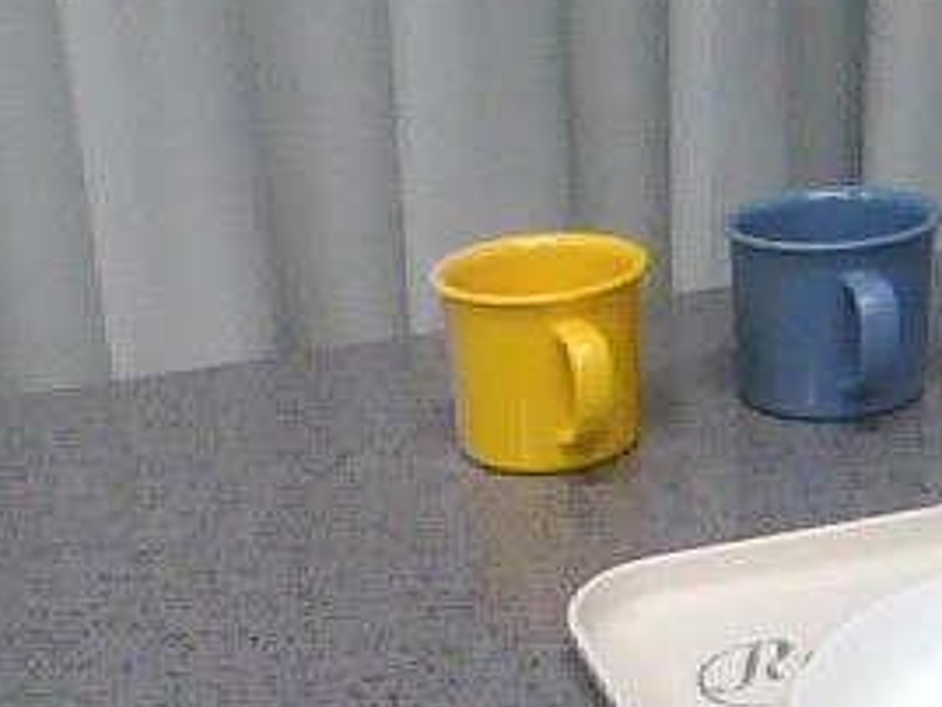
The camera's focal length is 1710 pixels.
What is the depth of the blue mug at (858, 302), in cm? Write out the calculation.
True size ≈ 6.8 cm
Opposite edges: (733, 302), (926, 302)
Size in the image = 926 - 733 = 193 px
Depth = focal length * true size / size in the image = 1710 * 6.8 / 193 = 60.2 cm
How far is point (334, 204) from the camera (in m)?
0.766
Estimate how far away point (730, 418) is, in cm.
65.0
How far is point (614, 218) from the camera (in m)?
0.794
